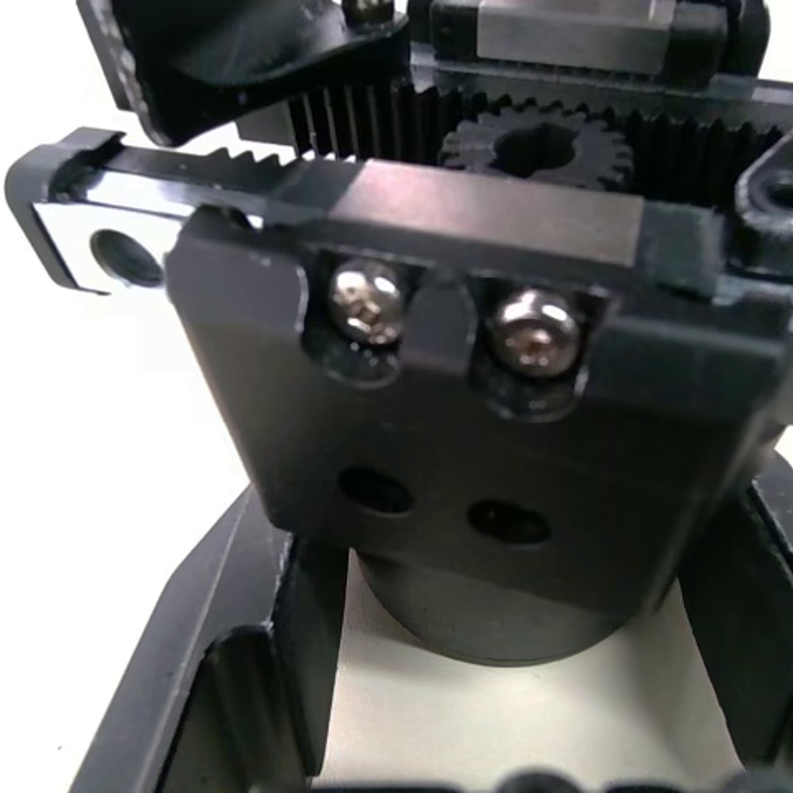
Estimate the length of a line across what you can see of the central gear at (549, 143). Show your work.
True span ≈ 1.6 cm
Opposite edges: (455, 130), (631, 156)
Span in pixels = √((631 − 455)² + (156 − 130)²) = 178 px
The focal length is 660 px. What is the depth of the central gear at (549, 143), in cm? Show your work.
Depth = focal length × true span / span in pixels = 660 × 1.6 / 178 = 5.9 cm
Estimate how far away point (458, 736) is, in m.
0.081
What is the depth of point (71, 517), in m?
0.101
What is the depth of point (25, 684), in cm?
8.5
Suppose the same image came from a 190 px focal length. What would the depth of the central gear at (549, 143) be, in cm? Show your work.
Depth = focal length × true span / span in pixels = 190 × 1.6 / 178 = 1.7 cm
